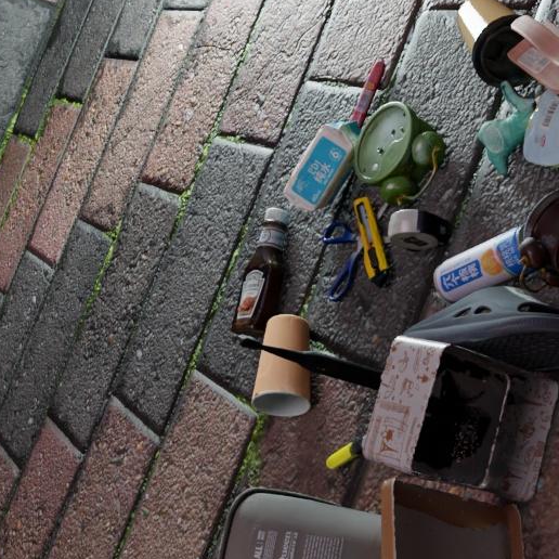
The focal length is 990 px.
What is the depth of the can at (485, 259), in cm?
112.0
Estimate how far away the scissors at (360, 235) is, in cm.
136.3
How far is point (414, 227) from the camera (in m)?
1.216
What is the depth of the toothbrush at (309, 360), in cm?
117.2
